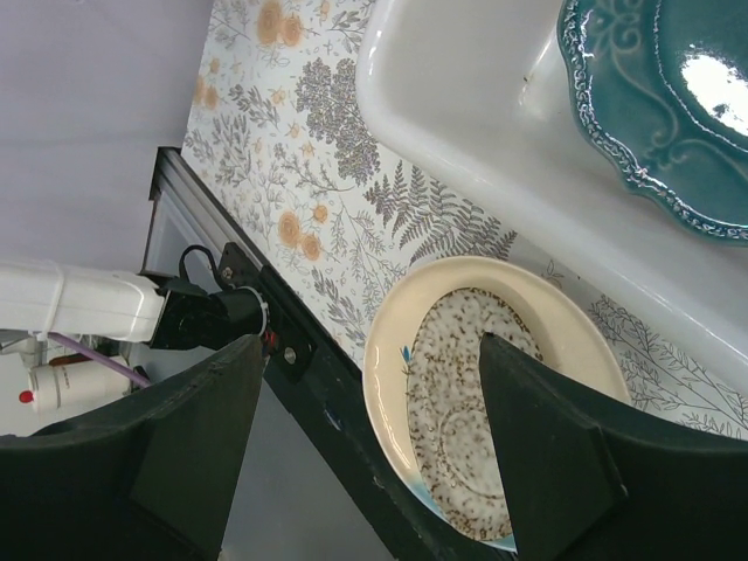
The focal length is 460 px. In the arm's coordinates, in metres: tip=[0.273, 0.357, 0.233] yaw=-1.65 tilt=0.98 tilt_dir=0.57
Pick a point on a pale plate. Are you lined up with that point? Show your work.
Pale plate: pixel (573, 345)
Spot straight below the gripper: (561, 288)
Offset right in the picture: about 0.008 m
Offset up in the picture: about -0.034 m
Picture right, in the arm's axes = (cos(yaw), sin(yaw)) = (cos(-1.65), sin(-1.65)) = (-0.079, -0.997)
Picture up, in the arm's axes = (-sin(yaw), cos(yaw)) = (0.997, -0.079)
Move = offset right * picture right + offset up * picture up = 0.008 * (-0.079, -0.997) + (-0.034) * (0.997, -0.079) = (-0.035, -0.005) m
Target = tip + move = (0.273, 0.357) + (-0.035, -0.005) = (0.238, 0.352) m
Distance to move = sqrt((-0.035)^2 + (-0.005)^2) = 0.035 m
Lined up (within 0.02 m)? 0.035 >= 0.02, so no
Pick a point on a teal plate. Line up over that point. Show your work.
Teal plate: pixel (658, 67)
Spot straight below the gripper: (561, 288)
Offset right in the picture: about 0.049 m
Offset up in the picture: about 0.107 m
Picture right, in the arm's axes = (cos(yaw), sin(yaw)) = (cos(-1.65), sin(-1.65)) = (-0.079, -0.997)
Picture up, in the arm's axes = (-sin(yaw), cos(yaw)) = (0.997, -0.079)
Move = offset right * picture right + offset up * picture up = 0.049 * (-0.079, -0.997) + 0.107 * (0.997, -0.079) = (0.103, -0.057) m
Target = tip + move = (0.273, 0.357) + (0.103, -0.057) = (0.376, 0.300) m
Distance to move = sqrt(0.103^2 + (-0.057)^2) = 0.118 m
Lined up already (within 0.02 m)? 0.118 >= 0.02, so no
